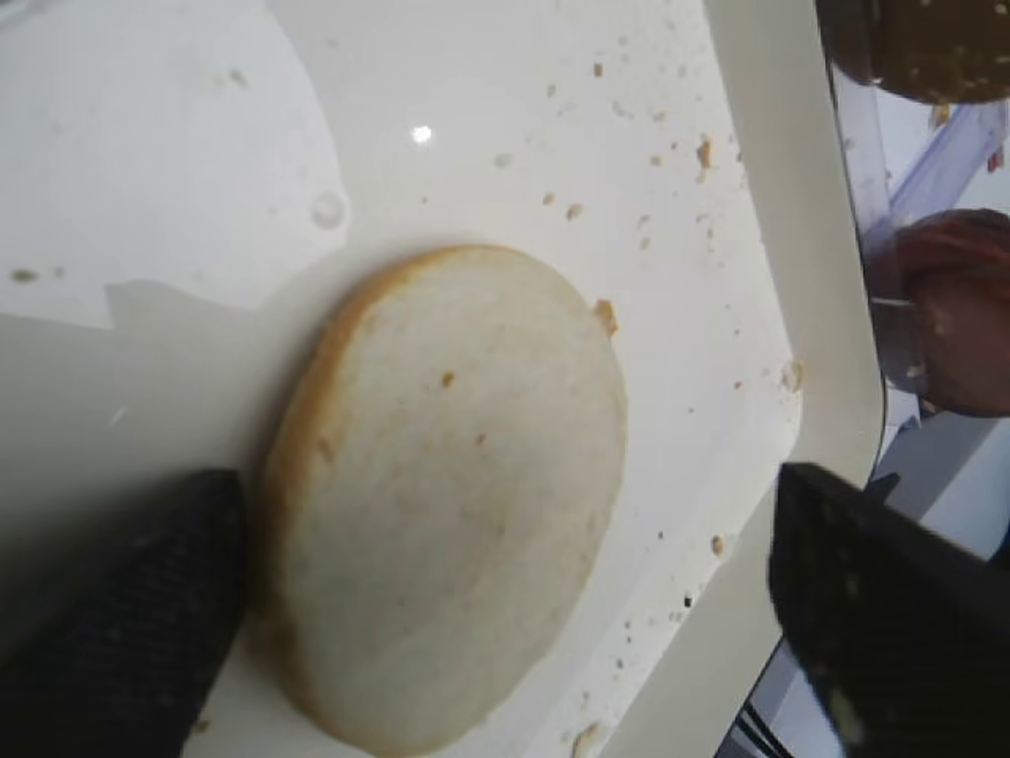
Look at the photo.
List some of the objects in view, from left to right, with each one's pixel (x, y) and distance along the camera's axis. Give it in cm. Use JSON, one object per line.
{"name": "white tray", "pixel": [190, 191], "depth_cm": 11.4}
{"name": "round flat bread", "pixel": [442, 476], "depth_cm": 13.8}
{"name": "clear plastic container", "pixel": [884, 296], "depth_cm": 24.5}
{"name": "brown round pastry", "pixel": [923, 51], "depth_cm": 19.1}
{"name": "brown round pastry", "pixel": [955, 264], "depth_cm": 23.1}

